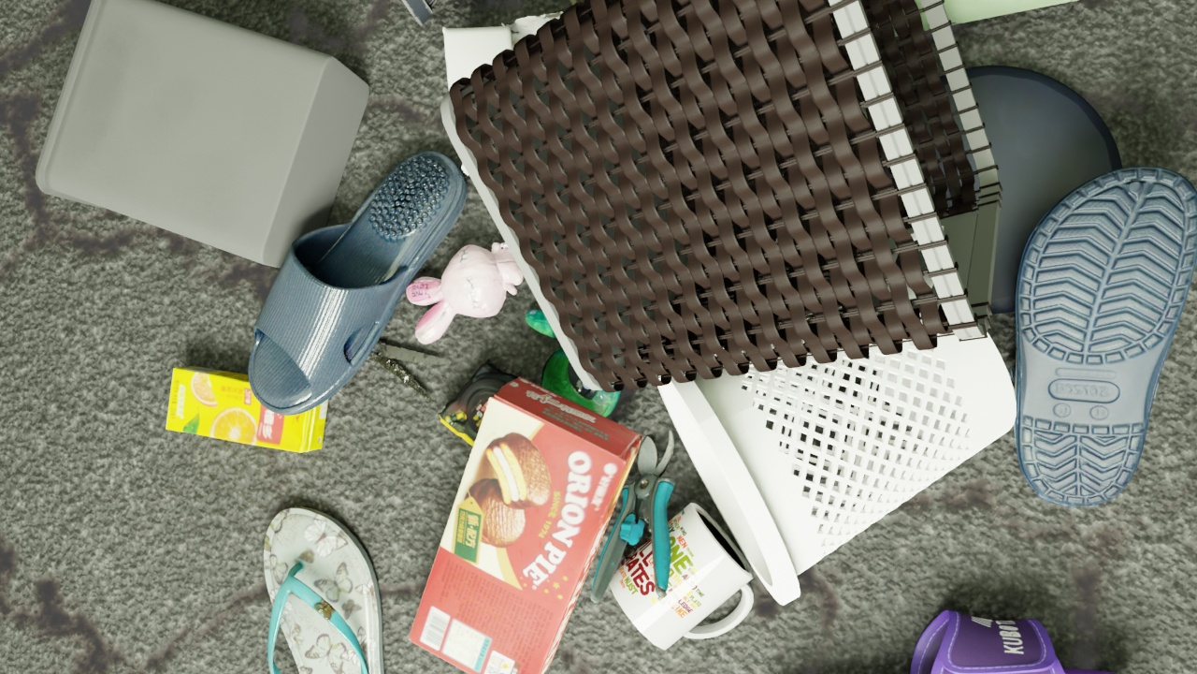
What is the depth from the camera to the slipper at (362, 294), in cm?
71.8
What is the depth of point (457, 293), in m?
0.713
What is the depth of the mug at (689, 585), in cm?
68.7
